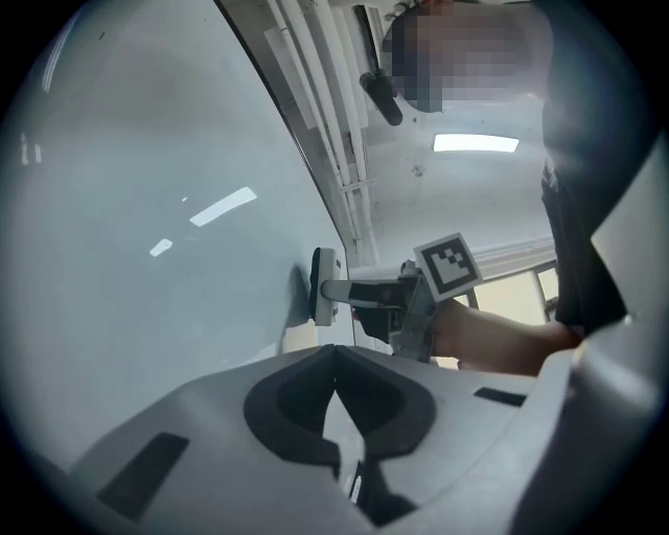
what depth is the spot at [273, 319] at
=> 152 millimetres
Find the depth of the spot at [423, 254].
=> 161 millimetres
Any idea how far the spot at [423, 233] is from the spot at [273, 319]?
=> 2770 millimetres
